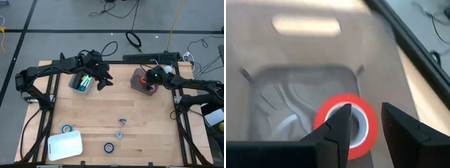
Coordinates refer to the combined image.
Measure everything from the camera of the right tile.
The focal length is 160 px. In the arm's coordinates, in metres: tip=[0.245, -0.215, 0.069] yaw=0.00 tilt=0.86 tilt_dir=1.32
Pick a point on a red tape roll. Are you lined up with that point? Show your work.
Red tape roll: pixel (362, 135)
Spot straight below the gripper: (341, 127)
Offset right in the image ≈ 0.015 m
Offset up in the image ≈ -0.011 m
Image right, in the arm's axes = (cos(yaw), sin(yaw)) = (cos(0.00), sin(0.00)) = (1.000, 0.000)
Image up, in the arm's axes = (-sin(yaw), cos(yaw)) = (0.000, 1.000)
Move = offset right × image right + offset up × image up = 0.015 × (1.000, 0.000) + (-0.011) × (0.000, 1.000) = (0.015, -0.011) m
New position = tip + move = (0.245, -0.215) + (0.015, -0.011) = (0.260, -0.226) m
Distance to move = √(0.015² + (-0.011)²) = 0.019 m
Lined up (within 0.02 m)? 0.019 < 0.02, so yes
